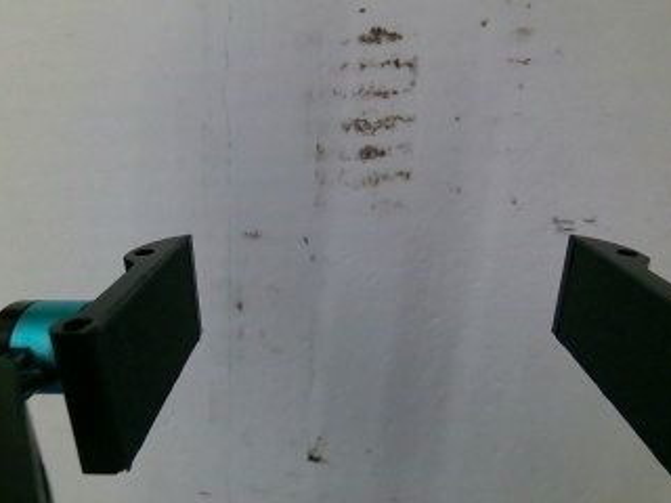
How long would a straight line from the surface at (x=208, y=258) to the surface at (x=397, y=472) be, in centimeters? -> 12.6 centimeters
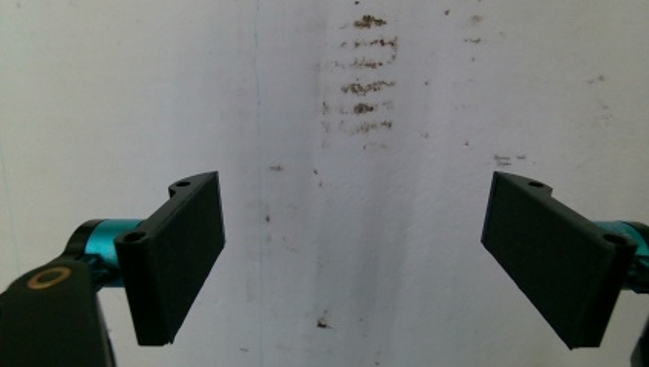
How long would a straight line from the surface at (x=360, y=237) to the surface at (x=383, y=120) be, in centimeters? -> 7.0 centimeters
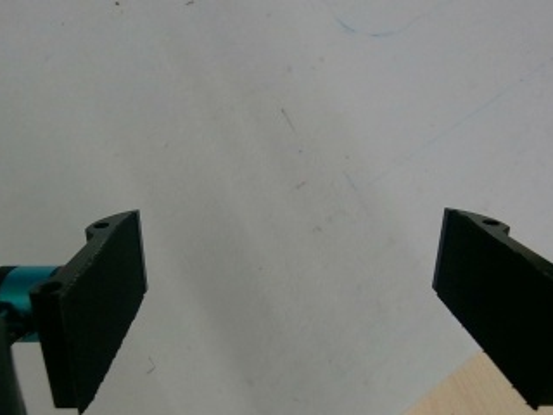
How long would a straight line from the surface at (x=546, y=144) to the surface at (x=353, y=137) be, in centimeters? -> 13.9 centimeters
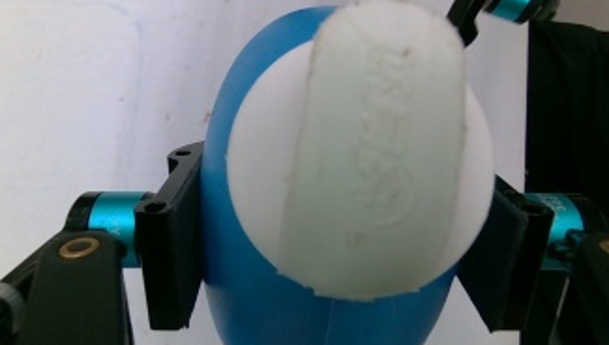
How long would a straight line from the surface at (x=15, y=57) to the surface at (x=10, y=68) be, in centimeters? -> 1.0 centimeters
